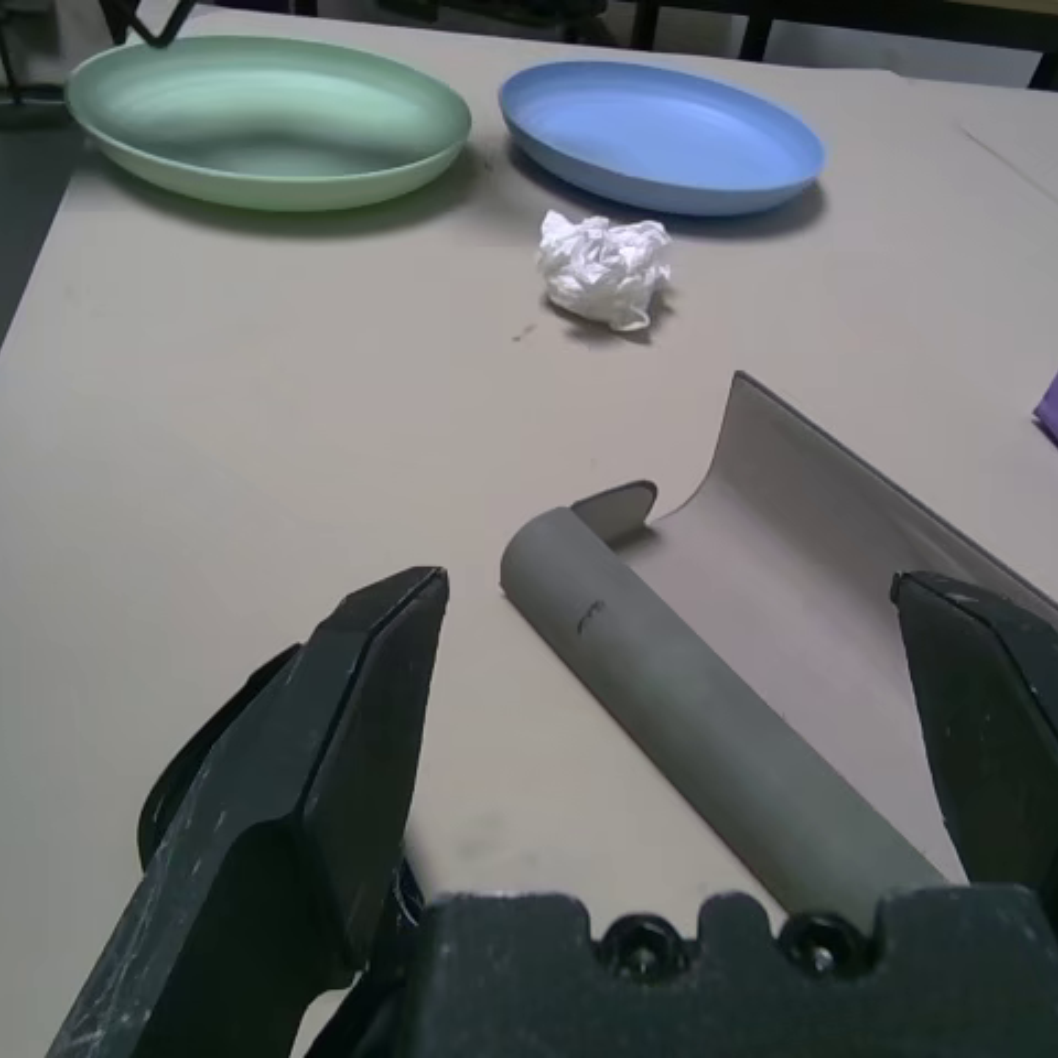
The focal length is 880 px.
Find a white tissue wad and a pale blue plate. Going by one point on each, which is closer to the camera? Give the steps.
White tissue wad: at (602, 270), depth ≈ 33.8 cm
Pale blue plate: at (651, 137), depth ≈ 51.5 cm
Compare the depths: 33.8 < 51.5
Closer: white tissue wad
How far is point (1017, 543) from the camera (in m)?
0.305
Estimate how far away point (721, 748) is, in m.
0.203
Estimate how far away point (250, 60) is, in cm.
47.8
